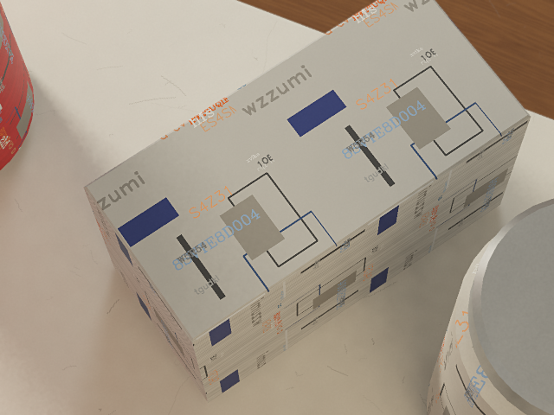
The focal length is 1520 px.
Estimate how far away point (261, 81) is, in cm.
46.1
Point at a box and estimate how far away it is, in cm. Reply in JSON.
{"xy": [309, 187], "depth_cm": 44.9}
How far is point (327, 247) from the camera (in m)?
0.442
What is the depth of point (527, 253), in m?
0.389
